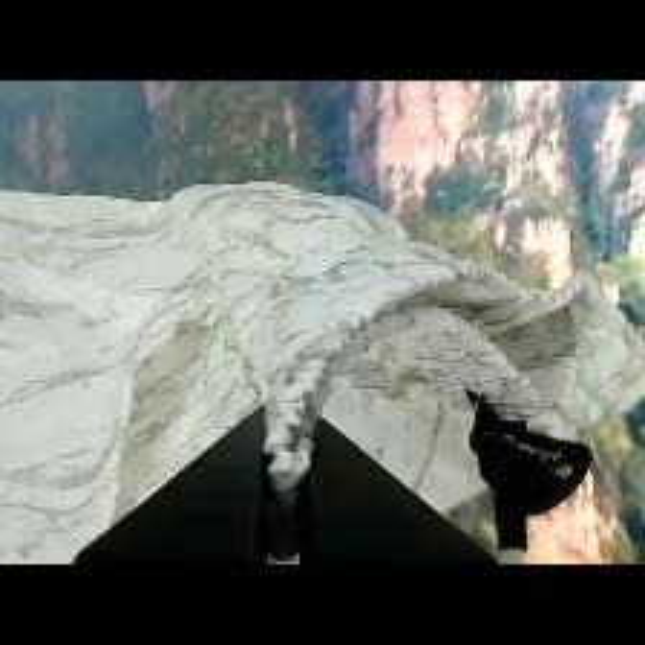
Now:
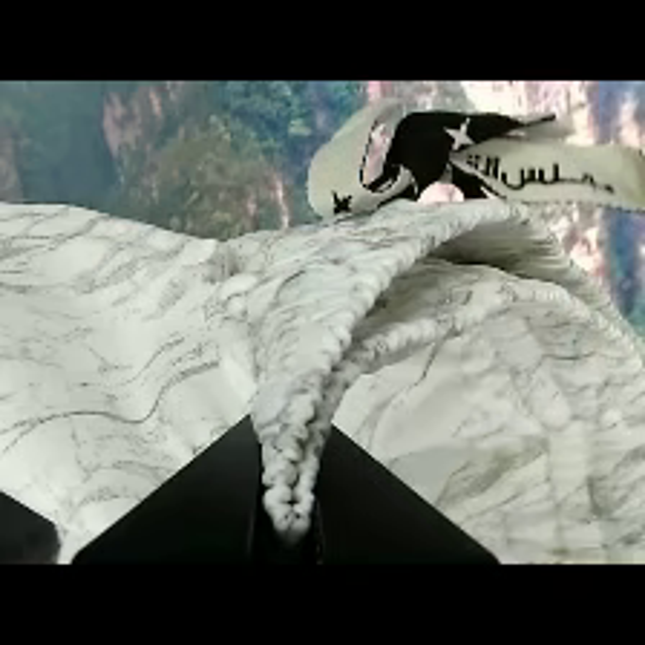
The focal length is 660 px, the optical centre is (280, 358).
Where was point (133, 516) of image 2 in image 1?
on the gripper
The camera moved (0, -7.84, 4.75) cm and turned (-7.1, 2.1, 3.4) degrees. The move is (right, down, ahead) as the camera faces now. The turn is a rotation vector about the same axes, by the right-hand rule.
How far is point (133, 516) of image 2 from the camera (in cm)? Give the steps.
In image 1: it moves with the camera, so can't triangulate
Depth by eye ≈ 14.8 cm
